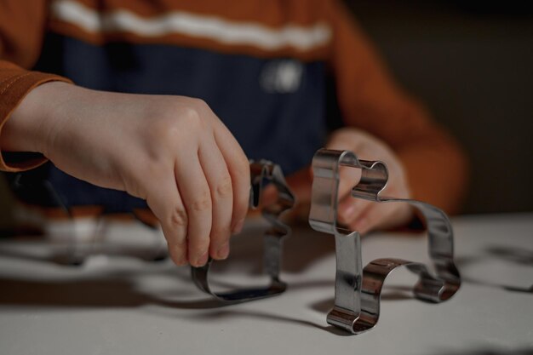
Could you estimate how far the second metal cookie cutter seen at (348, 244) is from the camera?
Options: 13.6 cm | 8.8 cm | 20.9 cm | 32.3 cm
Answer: 32.3 cm
